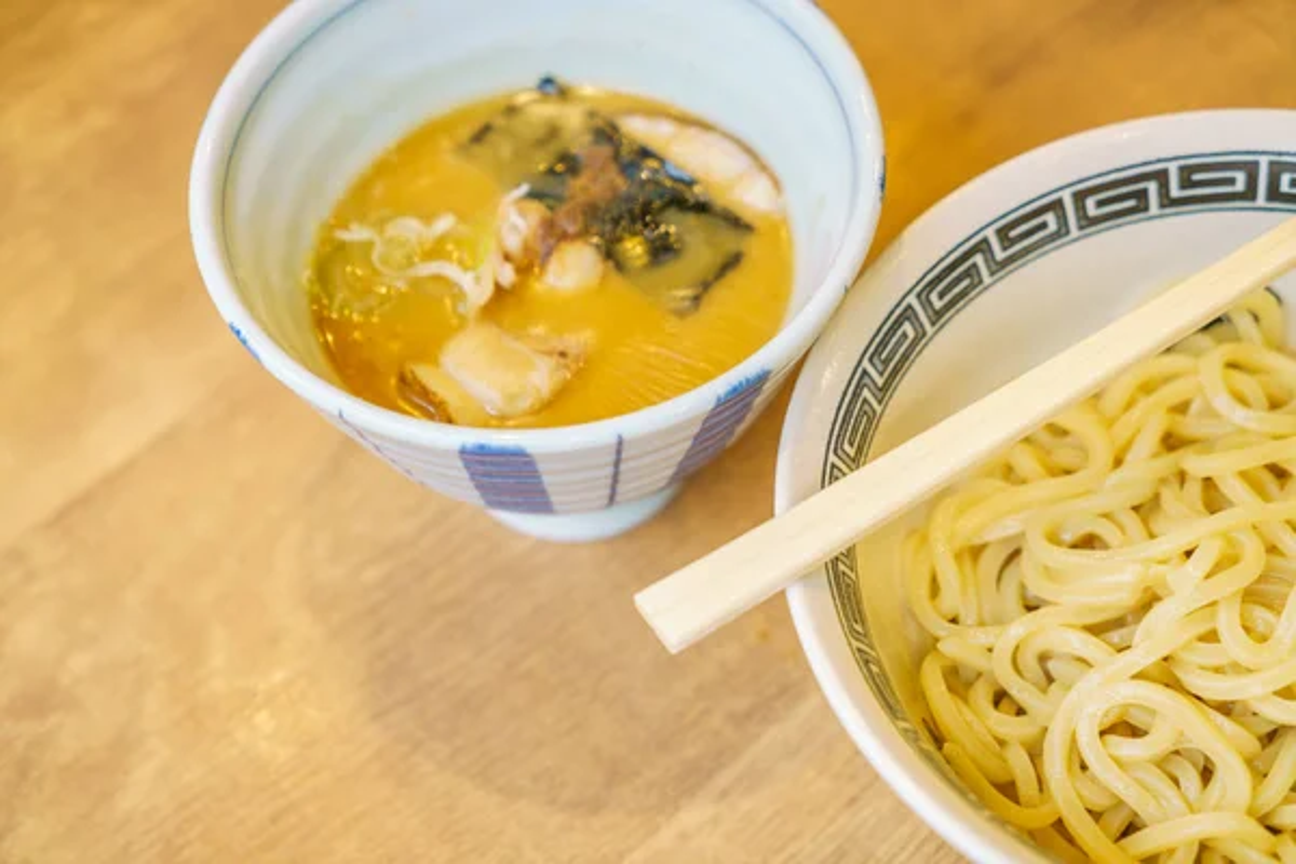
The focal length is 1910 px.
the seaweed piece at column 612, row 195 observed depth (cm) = 39.7
